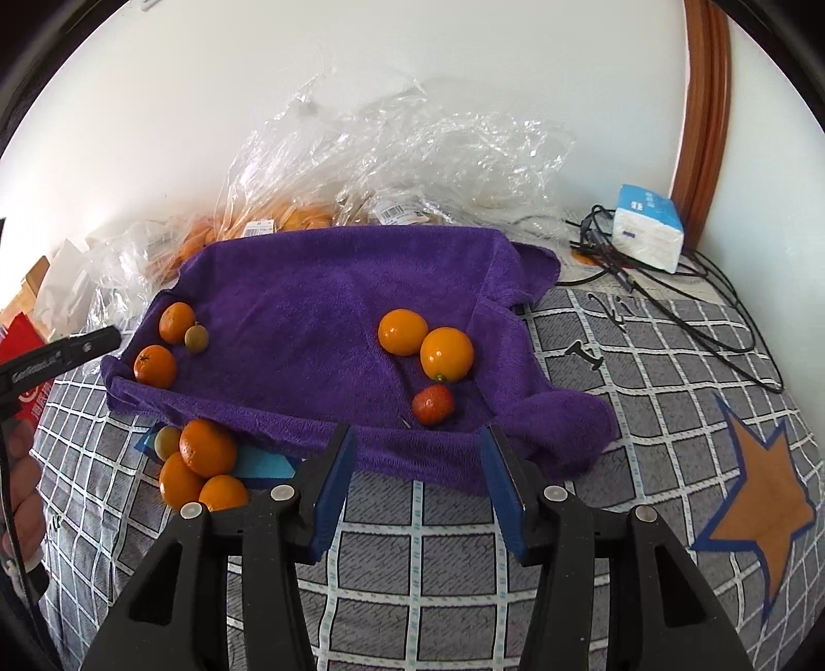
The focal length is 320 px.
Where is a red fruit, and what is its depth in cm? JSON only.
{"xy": [433, 404], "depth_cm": 16.9}
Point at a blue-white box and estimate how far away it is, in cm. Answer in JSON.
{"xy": [648, 232], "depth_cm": 26.6}
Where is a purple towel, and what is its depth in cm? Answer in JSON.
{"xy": [290, 308], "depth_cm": 25.8}
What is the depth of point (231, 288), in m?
0.291
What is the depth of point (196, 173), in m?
0.348
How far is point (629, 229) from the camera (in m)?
0.280
